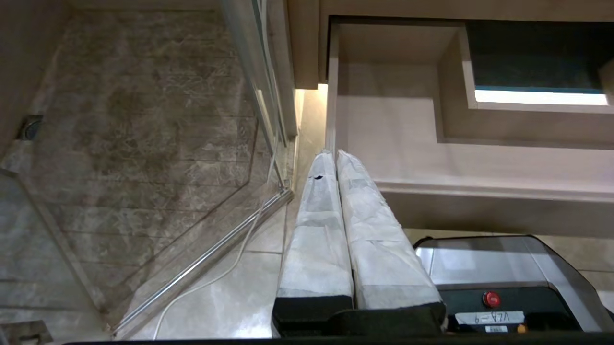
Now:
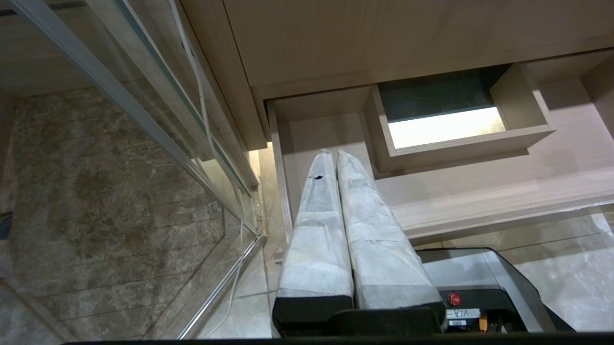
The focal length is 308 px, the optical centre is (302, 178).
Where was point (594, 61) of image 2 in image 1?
out of view
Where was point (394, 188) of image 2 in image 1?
[461, 157]
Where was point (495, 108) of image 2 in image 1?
[602, 95]
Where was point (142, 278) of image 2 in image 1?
[153, 207]
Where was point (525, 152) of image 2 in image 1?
out of view
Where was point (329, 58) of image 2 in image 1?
out of view
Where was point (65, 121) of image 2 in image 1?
[113, 38]
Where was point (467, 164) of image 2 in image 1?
[556, 147]
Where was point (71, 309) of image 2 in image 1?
[76, 222]
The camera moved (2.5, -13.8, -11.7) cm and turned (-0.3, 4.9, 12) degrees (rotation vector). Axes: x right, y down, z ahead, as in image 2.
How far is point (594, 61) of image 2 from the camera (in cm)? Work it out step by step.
In image 1: out of view, so can't triangulate
Depth by eye ≈ 80.5 cm
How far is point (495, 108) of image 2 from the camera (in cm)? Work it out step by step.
In image 1: (602, 95)
Lens distortion: too large to triangulate
Depth by eye ≈ 87.8 cm
